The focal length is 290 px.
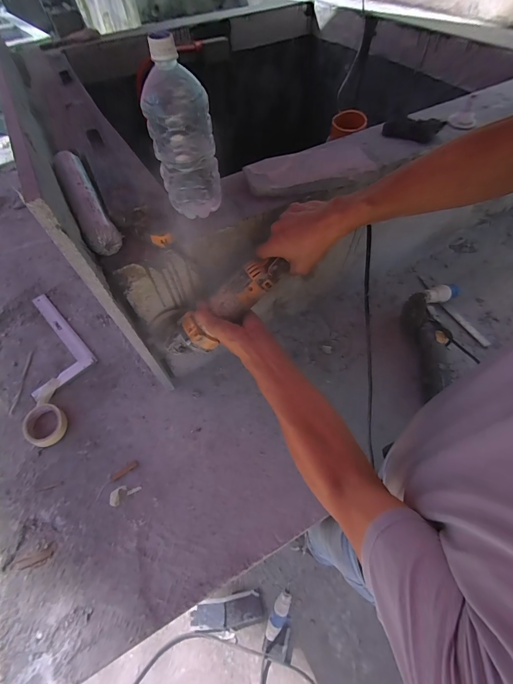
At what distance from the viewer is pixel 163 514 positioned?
0.59 meters

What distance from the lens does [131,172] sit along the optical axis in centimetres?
53.7

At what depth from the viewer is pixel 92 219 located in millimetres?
444

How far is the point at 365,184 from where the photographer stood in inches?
20.94

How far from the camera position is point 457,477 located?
22.0 centimetres

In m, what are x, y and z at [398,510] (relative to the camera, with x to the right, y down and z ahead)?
(0.116, 0.138, 0.237)

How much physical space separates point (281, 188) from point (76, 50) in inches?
59.61

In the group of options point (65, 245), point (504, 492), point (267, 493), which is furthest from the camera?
point (267, 493)

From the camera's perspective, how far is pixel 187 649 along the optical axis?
118.3cm

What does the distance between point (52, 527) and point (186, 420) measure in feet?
1.10

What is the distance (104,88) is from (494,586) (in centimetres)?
204.4

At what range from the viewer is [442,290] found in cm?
80.6

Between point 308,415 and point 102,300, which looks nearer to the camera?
point 308,415

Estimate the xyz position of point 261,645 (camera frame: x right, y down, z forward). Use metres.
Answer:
(0.018, 1.125, 1.071)

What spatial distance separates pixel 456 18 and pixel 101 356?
1.86m

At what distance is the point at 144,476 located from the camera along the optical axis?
628mm

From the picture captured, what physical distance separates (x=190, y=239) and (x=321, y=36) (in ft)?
6.33

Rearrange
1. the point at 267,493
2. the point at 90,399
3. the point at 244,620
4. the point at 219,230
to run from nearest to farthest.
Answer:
the point at 219,230 → the point at 267,493 → the point at 90,399 → the point at 244,620

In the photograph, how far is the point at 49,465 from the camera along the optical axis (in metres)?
0.65

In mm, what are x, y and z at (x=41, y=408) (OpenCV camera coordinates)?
(-520, 160, 700)

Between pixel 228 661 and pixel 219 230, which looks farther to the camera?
pixel 228 661

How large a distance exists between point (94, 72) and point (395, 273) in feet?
5.37

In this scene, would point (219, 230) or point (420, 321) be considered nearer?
point (219, 230)
